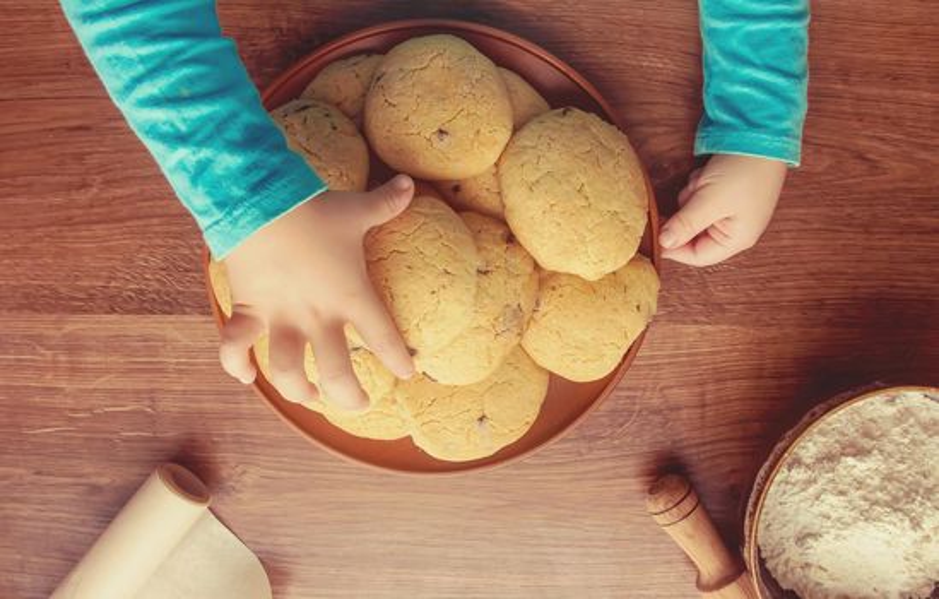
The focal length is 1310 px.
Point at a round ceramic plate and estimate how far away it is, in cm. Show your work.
Position in the image: (558, 96)
Opposite edges: (452, 469), (462, 24)
Size in the image = √((462 − 452)² + (469 − 24)²) = 445 px
True size ≈ 26.2 cm
Distance = focal length × true size / size in the image = 1310 × 26.2 / 445 = 77.1 cm
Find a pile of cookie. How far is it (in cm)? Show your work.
Position in the image: (478, 240)
Opposite edges: (416, 38), (532, 421)
Size in the image = √((532 − 416)² + (421 − 38)²) = 400 px
True size ≈ 22.0 cm
Distance = focal length × true size / size in the image = 1310 × 22.0 / 400 = 72.0 cm
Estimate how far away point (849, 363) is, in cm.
84.4
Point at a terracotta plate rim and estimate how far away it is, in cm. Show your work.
Position in the image: (609, 115)
Opposite edges: (448, 19), (466, 471)
Size in the image = √((466 − 448)² + (471 − 19)²) = 452 px
True size ≈ 26.4 cm
Distance = focal length × true size / size in the image = 1310 × 26.4 / 452 = 76.5 cm
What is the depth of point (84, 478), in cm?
84.7
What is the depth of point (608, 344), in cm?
73.9
